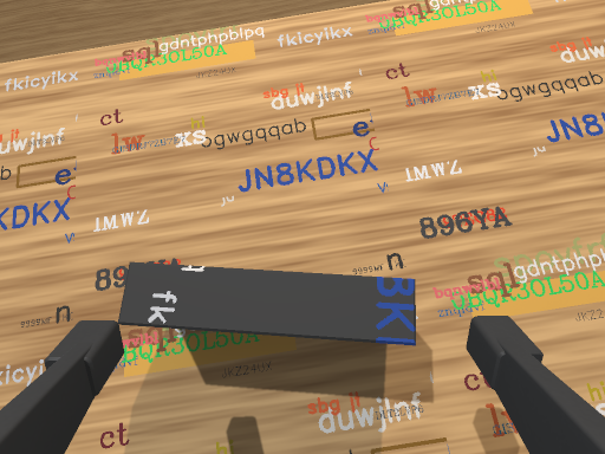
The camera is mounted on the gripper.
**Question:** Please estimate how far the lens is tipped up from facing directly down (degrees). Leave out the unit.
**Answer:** 17

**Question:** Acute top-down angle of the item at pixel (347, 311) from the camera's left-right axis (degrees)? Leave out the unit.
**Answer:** 4

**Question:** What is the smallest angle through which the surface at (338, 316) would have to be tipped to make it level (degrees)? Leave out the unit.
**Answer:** 0

